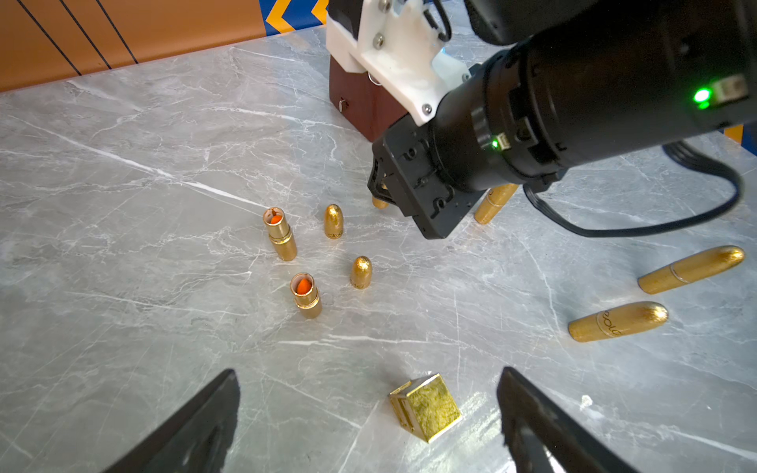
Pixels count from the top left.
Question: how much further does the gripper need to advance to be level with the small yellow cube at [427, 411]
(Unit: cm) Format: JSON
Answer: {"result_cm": 2.2}

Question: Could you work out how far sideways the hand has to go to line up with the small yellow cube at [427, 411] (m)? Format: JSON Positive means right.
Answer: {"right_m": 0.030}

